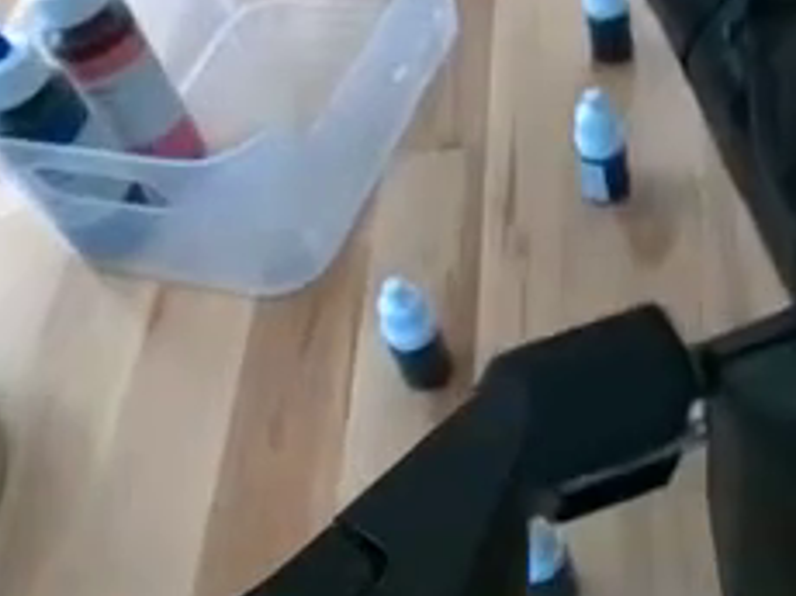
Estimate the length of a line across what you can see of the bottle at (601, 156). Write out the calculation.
Physical span ≈ 4.6 cm
Endpoints: (593, 87), (607, 201)
Span in the image = √((607 − 593)² + (201 − 87)²) = 115 px
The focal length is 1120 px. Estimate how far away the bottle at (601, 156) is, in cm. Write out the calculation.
Distance = focal length × physical span ÷ span in the image = 1120 × 4.6 ÷ 115 = 44.8 cm
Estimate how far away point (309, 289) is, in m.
0.440
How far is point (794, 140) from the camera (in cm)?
20.0
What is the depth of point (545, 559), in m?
0.319
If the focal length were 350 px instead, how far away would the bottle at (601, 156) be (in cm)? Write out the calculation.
Distance = focal length × physical span ÷ span in the image = 350 × 4.6 ÷ 115 = 14.0 cm
